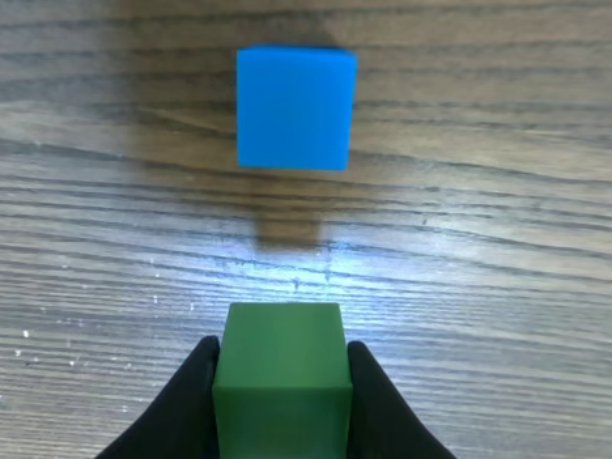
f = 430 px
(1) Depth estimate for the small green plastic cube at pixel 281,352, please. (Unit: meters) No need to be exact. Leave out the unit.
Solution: 0.08
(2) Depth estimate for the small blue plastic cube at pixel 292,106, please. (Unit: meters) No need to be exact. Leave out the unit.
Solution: 0.10
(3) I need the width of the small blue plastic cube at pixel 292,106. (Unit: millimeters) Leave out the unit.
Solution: 26
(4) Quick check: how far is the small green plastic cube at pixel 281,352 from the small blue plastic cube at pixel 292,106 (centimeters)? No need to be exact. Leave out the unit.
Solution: 5
